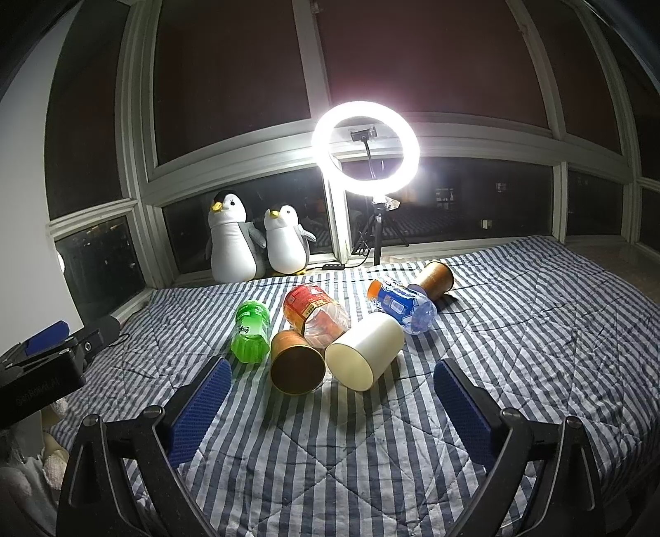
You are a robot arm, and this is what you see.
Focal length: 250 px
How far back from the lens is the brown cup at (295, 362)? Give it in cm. 33.9 centimetres
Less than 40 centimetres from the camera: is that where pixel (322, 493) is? Yes
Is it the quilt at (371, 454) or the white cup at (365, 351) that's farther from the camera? The white cup
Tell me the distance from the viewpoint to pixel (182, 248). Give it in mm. 908 millimetres
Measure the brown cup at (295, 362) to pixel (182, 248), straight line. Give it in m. 0.839 metres
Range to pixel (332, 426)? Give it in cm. 27.4 centimetres
